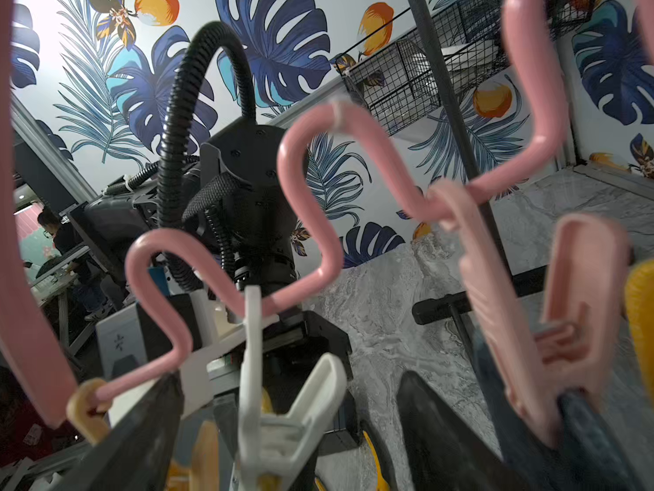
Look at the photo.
**Is the white peg located at column 279, row 420 inside 2 centimeters of the manipulator's finger tips?**
Yes.

